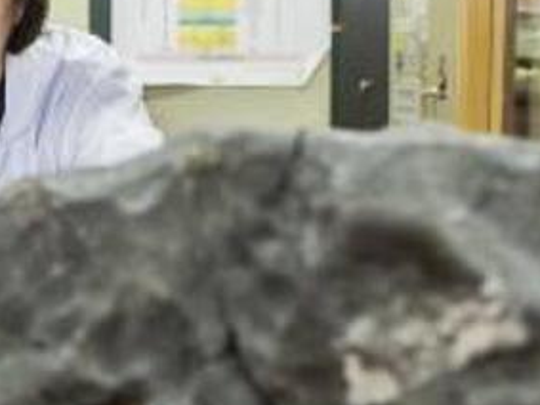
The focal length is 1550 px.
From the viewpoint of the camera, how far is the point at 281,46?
123 inches

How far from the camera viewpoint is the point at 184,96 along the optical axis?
309 cm

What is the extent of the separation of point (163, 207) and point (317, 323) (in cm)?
7

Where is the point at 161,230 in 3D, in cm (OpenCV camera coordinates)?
(-4, 1, 52)

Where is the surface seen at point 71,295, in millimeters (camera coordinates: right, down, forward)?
(-66, 31, 516)

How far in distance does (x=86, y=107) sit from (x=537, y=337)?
3.76ft

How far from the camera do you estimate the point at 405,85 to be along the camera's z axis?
2640mm

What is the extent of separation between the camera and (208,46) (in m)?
3.07

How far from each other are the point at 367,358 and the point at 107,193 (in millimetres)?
109

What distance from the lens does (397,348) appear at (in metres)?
0.47

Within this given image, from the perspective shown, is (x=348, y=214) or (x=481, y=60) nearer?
(x=348, y=214)

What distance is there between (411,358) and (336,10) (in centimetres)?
269

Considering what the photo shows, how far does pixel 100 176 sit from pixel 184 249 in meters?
0.04

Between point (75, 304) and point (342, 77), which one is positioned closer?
point (75, 304)

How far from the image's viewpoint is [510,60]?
1672 millimetres

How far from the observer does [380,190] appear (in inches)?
19.3

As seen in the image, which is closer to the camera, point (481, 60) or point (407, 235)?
point (407, 235)

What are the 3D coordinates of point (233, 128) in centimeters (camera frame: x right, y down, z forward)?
(-1, -2, 53)

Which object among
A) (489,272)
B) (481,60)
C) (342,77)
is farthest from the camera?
(342,77)

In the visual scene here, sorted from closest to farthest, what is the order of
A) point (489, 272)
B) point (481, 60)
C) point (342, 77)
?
1. point (489, 272)
2. point (481, 60)
3. point (342, 77)

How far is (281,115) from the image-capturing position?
3.10 m

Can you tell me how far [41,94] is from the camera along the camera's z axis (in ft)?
5.06

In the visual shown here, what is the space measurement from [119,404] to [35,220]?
2.8 inches
